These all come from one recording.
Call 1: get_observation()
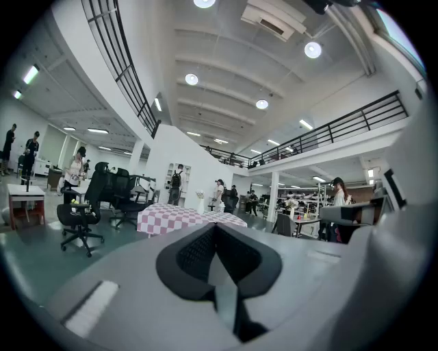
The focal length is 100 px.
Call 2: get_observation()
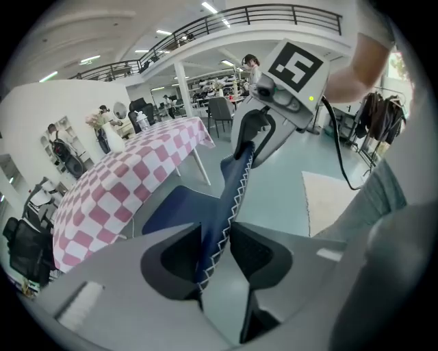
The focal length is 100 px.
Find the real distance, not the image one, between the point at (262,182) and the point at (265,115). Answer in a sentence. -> It comes to 1.09 m.
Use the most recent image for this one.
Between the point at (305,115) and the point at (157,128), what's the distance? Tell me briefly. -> Around 0.89 m.
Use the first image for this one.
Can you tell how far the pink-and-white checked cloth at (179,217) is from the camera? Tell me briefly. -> Depth: 1.00 m.
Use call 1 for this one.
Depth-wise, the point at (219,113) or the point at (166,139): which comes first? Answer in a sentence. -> The point at (166,139) is nearer the lens.
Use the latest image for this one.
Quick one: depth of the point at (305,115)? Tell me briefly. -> Depth: 0.11 m.
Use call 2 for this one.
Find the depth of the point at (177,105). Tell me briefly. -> Depth: 4.49 m.
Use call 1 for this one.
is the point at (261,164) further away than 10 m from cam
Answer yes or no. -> no
